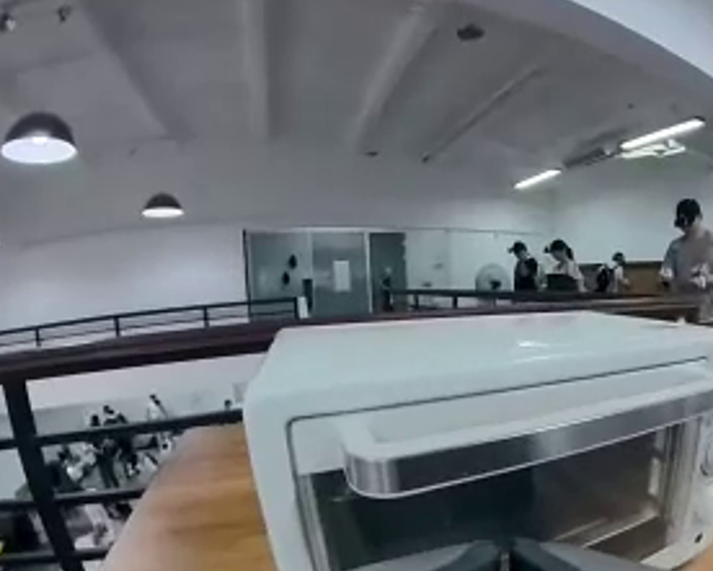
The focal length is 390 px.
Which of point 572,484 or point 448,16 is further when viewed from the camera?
point 448,16

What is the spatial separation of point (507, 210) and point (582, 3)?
450.7cm

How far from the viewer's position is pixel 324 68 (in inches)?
162.13

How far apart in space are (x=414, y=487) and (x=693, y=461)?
0.293 metres

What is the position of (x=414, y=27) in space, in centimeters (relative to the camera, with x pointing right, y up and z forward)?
(37.0, 229.8, 324.4)

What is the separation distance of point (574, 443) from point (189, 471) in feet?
2.461

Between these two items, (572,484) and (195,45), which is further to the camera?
(195,45)

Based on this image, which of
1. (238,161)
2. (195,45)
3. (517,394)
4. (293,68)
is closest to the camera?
(517,394)

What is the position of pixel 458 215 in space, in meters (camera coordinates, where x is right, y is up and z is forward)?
(1.424, 1.041, 5.563)

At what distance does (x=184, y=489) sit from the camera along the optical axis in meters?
0.647

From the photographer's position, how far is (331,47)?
3.759 meters

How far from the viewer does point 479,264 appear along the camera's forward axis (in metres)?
5.395

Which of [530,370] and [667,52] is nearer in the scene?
[530,370]

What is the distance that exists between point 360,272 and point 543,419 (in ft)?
18.232

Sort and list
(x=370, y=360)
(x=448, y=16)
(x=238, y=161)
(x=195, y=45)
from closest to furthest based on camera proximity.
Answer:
(x=370, y=360), (x=448, y=16), (x=195, y=45), (x=238, y=161)

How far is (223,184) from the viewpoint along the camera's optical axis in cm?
564.6

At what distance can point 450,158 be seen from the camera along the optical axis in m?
5.667

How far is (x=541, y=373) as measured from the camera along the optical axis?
221 millimetres

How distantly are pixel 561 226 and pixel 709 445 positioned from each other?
5.827 metres

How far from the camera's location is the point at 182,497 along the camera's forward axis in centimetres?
62.2

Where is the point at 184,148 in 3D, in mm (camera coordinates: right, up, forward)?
(-2406, 1875, 5531)

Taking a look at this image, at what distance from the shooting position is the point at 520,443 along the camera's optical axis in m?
0.178

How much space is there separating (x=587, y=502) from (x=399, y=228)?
18.075 ft
